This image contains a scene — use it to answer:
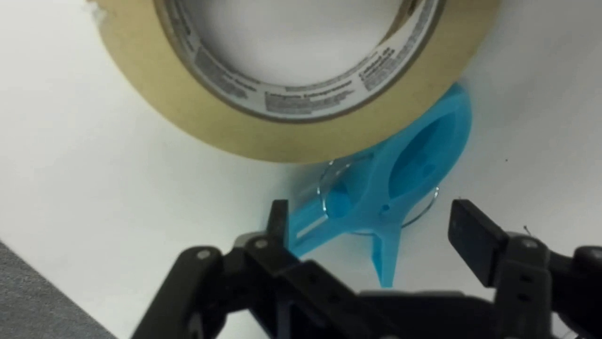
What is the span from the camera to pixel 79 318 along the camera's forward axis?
136.7 centimetres

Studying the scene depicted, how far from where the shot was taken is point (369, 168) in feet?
0.480

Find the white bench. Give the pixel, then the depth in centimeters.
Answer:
(127, 197), 16.5 centimeters

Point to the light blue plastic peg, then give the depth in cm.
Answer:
(366, 215), 16.0 cm

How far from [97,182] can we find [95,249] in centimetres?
4.8

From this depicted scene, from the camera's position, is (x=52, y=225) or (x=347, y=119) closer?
(x=347, y=119)

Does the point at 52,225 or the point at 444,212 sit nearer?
the point at 52,225

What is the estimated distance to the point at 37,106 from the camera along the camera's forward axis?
13.1 cm

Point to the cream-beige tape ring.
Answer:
(291, 139)

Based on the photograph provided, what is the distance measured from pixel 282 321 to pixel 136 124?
98 mm

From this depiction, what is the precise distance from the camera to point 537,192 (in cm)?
20.3

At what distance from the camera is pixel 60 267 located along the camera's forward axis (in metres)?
0.188

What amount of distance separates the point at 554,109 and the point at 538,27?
4.8cm

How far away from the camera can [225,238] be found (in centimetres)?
19.2

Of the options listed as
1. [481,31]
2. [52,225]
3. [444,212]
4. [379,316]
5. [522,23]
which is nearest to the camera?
[379,316]

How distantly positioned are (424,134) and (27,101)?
0.157m

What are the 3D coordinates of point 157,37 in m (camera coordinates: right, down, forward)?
(-0.039, -0.036, 0.094)

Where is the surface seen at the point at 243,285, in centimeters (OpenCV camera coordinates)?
(-2.0, 3.8, 11.5)

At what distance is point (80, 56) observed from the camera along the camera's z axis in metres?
0.122

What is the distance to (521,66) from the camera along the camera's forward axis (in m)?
0.148
